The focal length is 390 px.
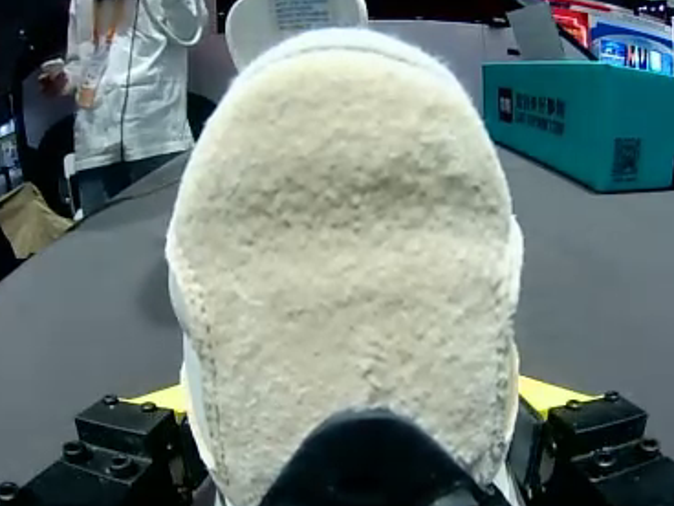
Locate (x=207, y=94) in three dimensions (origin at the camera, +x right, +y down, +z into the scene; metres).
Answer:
(-0.876, -1.047, 2.348)

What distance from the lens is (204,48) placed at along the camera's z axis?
2.261m

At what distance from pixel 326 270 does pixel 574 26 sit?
240.42 inches

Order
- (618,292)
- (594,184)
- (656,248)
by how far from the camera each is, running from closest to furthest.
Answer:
(618,292), (656,248), (594,184)

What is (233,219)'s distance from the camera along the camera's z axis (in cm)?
6.3

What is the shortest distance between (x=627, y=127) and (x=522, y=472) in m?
0.393

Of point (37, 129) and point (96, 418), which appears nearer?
point (96, 418)

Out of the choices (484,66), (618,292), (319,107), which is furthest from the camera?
(484,66)

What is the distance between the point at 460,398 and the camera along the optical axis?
62 mm

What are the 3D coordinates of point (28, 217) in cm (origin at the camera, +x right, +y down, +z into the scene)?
(-150.2, -15.5, 144.0)

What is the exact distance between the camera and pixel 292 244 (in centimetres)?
6.2

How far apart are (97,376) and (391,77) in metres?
0.195

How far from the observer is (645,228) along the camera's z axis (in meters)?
0.256

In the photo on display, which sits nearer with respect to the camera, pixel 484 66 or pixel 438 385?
pixel 438 385

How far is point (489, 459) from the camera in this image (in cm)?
6.3

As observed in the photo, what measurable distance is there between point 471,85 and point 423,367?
8.751 feet

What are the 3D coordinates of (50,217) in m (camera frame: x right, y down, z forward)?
(-1.400, -0.158, 1.510)

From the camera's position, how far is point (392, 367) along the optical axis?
6.0 cm

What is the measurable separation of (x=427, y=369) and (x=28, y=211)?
2.063 metres

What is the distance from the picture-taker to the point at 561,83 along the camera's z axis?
375mm

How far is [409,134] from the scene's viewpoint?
0.060 meters

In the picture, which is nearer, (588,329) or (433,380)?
(433,380)

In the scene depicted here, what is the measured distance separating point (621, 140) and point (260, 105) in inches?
16.21
